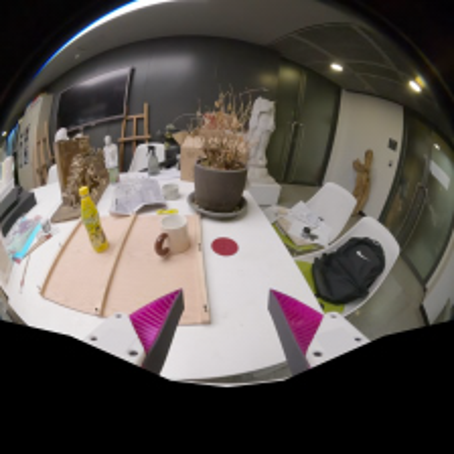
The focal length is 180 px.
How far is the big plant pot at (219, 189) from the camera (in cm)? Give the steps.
Actual size ≈ 19.9 cm
Edge pixels: (194, 184), (242, 192)
Size in the image = √((242 - 194)² + (192 - 184)²) = 49 px
Depth = focal length × actual size / size in the image = 180 × 19.9 / 49 = 73.1 cm
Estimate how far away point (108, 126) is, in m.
1.88
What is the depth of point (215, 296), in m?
0.43
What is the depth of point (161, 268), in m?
0.48
